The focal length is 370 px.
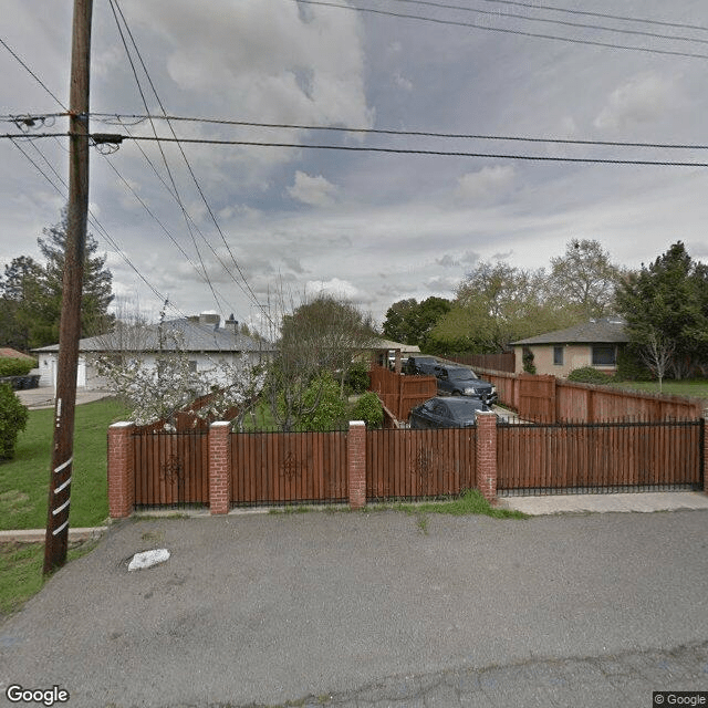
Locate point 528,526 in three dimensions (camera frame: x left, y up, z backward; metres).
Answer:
(-2.58, -2.54, -5.53)

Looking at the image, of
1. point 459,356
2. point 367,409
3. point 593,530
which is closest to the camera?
point 593,530

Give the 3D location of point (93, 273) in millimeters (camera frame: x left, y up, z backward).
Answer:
(28390, 8740, -40750)

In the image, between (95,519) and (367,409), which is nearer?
(95,519)

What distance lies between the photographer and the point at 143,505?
20.1 ft

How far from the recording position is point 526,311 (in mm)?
31391

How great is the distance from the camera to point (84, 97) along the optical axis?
483 centimetres

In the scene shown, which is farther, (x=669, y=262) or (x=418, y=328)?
(x=418, y=328)

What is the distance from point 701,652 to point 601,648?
2.70 ft

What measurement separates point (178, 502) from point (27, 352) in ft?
209

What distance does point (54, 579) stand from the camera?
4402 mm

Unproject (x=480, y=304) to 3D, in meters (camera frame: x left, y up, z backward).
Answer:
(-11.27, 4.38, -33.28)

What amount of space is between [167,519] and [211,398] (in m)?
3.41

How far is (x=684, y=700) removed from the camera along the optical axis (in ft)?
9.02

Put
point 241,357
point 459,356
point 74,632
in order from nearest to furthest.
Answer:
point 74,632 < point 241,357 < point 459,356

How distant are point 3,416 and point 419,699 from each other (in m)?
11.1

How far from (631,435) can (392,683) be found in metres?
6.16

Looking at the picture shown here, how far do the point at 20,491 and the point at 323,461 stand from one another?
6.10 meters

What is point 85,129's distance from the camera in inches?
189

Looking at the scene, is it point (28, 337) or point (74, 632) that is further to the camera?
point (28, 337)

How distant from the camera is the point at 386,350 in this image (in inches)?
891

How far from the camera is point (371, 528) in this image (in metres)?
5.51

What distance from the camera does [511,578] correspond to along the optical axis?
4.25 metres
